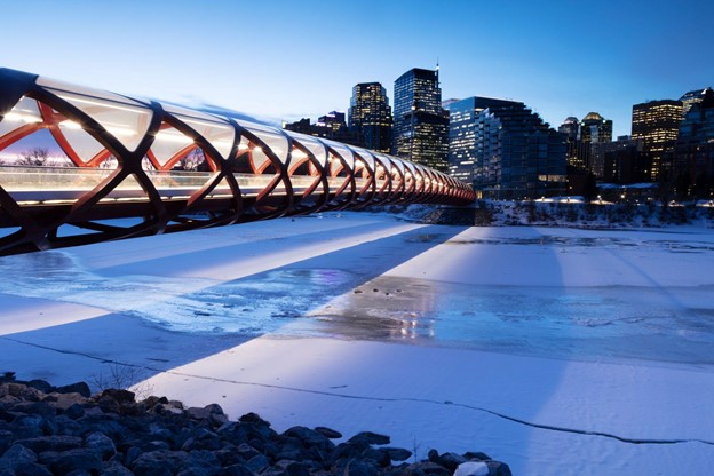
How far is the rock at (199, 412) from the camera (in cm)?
717.6
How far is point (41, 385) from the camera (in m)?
8.047
